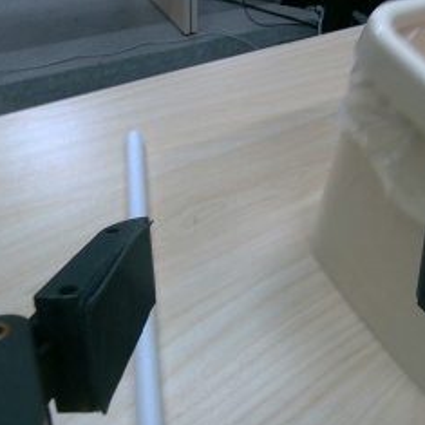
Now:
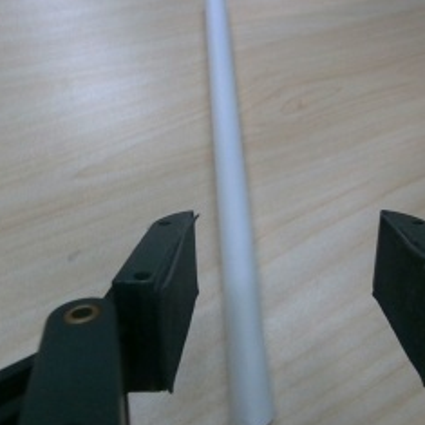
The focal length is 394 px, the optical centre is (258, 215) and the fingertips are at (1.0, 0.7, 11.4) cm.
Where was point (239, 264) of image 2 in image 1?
[146, 347]
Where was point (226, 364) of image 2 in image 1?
[135, 420]
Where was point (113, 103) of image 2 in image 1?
[56, 230]
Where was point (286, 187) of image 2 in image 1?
[182, 287]
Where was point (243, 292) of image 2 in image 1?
[147, 367]
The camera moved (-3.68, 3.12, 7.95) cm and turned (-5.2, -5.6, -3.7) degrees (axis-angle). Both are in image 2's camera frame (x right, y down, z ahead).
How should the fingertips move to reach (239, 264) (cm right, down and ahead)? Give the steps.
Same point in image 1: (146, 347)
Lens distortion: small
Corrected for the turn = (146, 347) rotated by (5.2, 5.6, 3.7) degrees = (182, 300)
Shift in x = 182 - 239 = -57 px
Pixels from centre = 182 - 258 = -76 px
Depth = (focal length * move right - pixels from centre * move ahead) / shift = (394 * (-3.68) - (-76) * 7.95) / (-57) = (-1449.92 - (-604.2)) / (-57) = -845.72 / (-57) = 14.8 cm
Right of the camera = (x - centre x) * depth / focal length = (239 - 258) * 14.8 / 394 = -0.7 cm
Down from the camera = (y - centre y) * depth / focal length = (264 - 215) * 14.8 / 394 = 1.8 cm
From the fingertips = (right, down, depth) - fingertips = (-0.7, 1.8, 14.8) - (1.0, 0.7, 11.4) = (-1.7, 1.1, 3.4) cm
Is that point where the fingertips would close? no
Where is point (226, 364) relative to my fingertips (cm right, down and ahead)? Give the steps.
Same point in image 1: (135, 420)
Lens distortion: small
Corrected for the turn = (135, 420) rotated by (5.2, 5.6, 3.7) degrees = (169, 365)
Shift in x = 169 - 226 = -57 px
Pixels from centre = 169 - 258 = -89 px
Depth = (focal length * move right - pixels from centre * move ahead) / shift = (394 * (-3.68) - (-89) * 7.95) / (-57) = (-1449.92 - (-707.55)) / (-57) = -742.37 / (-57) = 13.0 cm
Right of the camera = (x - centre x) * depth / focal length = (226 - 258) * 13.0 / 394 = -1.1 cm
Down from the camera = (y - centre y) * depth / focal length = (364 - 215) * 13.0 / 394 = 4.9 cm
From the fingertips = (right, down, depth) - fingertips = (-1.1, 4.9, 13.0) - (1.0, 0.7, 11.4) = (-2.1, 4.2, 1.6) cm
Is that point where the fingertips would close? no
